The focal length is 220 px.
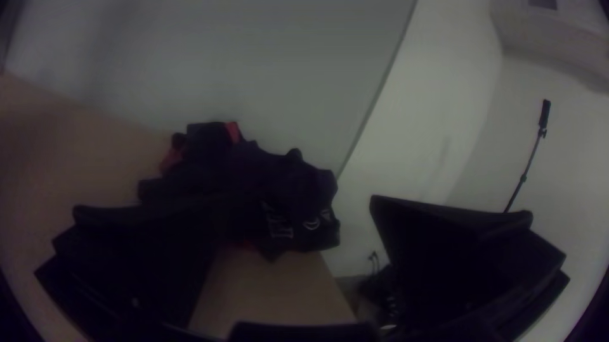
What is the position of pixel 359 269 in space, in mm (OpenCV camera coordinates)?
(354, 813, 1227)

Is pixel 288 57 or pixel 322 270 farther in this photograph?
pixel 288 57

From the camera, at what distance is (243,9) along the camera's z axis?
528mm

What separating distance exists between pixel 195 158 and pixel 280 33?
46.8 cm

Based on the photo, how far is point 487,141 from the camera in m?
1.015

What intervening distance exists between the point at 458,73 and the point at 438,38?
248 millimetres

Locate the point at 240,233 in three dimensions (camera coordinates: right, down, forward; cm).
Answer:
(-8.1, 11.1, 25.0)

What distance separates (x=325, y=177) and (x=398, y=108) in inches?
24.90

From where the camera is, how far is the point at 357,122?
803 millimetres

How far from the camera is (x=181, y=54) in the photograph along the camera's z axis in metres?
0.518

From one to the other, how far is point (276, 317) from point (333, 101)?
0.664m

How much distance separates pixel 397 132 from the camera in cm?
87.7

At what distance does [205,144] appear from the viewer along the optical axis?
1.084ft

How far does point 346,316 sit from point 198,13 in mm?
756

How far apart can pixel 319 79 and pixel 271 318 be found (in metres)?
0.657

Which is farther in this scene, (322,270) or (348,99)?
(348,99)

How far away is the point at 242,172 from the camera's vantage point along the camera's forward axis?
314 millimetres

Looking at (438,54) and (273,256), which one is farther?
(438,54)

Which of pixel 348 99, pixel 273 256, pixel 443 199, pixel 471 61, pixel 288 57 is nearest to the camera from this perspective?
pixel 273 256

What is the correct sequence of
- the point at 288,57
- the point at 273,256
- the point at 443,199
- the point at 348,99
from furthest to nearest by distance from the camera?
the point at 443,199
the point at 348,99
the point at 288,57
the point at 273,256

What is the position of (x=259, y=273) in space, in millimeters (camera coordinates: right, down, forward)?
(-61, 170, 249)

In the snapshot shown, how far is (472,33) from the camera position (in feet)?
2.766

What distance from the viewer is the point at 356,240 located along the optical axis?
1078mm
